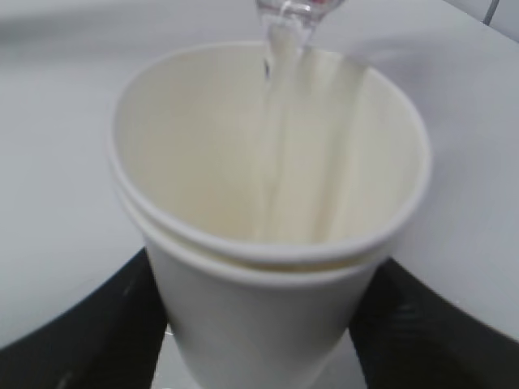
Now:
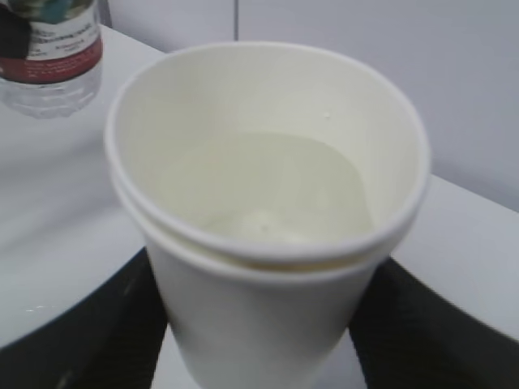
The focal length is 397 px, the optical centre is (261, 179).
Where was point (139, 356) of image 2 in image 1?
on the gripper
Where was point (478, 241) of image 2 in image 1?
out of view
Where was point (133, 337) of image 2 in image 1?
on the gripper
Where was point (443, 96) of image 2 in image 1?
out of view
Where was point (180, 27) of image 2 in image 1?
out of view
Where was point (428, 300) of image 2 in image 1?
on the gripper
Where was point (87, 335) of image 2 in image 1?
on the gripper
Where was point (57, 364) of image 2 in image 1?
on the gripper
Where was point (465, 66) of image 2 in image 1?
out of view
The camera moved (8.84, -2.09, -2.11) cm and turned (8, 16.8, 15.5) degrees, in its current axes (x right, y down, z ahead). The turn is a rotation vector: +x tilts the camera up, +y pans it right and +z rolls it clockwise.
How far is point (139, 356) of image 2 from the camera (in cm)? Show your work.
Match in image 1: it moves with the camera, so can't triangulate
Depth: about 9.1 cm
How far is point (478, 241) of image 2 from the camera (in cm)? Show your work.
Match in image 1: out of view, so can't triangulate
Depth: about 27.3 cm
